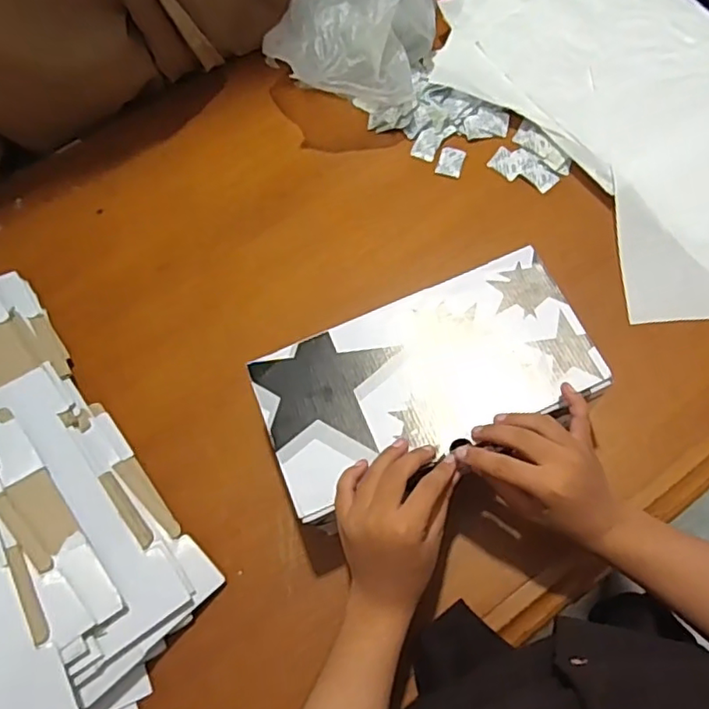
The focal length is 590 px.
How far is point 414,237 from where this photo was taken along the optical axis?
681 mm

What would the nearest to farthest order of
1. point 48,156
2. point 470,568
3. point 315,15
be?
point 470,568
point 315,15
point 48,156

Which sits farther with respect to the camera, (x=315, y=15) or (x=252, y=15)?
(x=252, y=15)

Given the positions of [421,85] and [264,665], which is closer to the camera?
[264,665]

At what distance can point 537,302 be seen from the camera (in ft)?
1.635

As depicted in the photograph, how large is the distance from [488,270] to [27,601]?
46.2cm

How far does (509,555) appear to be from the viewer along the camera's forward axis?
20.62 inches

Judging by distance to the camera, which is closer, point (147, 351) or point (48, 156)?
point (147, 351)

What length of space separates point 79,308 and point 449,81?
0.494 metres

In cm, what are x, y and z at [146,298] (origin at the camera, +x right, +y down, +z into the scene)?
(-22.5, -6.2, 67.9)

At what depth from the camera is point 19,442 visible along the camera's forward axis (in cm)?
56.5

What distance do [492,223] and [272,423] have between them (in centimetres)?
35.1

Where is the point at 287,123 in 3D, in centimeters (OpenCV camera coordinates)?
(-8.0, -28.8, 75.0)

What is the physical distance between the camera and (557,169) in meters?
0.661

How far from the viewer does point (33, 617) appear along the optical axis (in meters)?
0.488

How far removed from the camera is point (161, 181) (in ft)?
2.475

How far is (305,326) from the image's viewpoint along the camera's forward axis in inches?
25.70

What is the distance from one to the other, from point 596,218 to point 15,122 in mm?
660

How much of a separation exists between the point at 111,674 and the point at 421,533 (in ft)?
0.957

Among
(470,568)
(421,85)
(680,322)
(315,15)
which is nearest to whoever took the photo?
(470,568)

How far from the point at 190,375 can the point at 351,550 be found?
28.7cm

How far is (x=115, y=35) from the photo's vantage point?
0.682 metres

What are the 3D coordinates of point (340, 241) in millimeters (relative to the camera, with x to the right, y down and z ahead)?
(-13, -129, 681)
